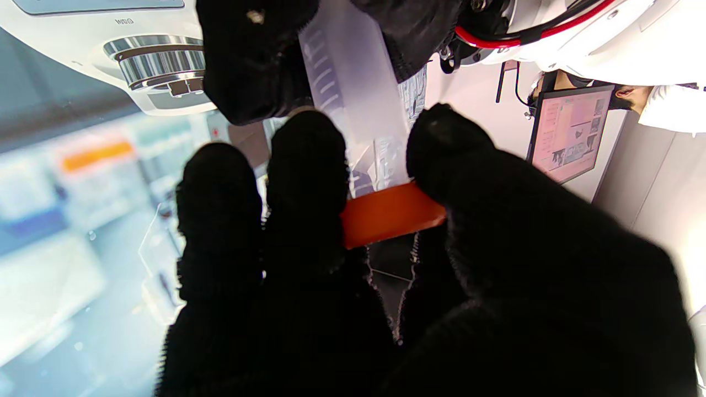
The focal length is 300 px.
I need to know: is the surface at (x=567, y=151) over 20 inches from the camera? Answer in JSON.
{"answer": true}
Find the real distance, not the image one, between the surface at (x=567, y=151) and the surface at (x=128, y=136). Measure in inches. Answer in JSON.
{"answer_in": 44.5}
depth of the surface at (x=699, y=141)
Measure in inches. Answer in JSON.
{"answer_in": 87.5}
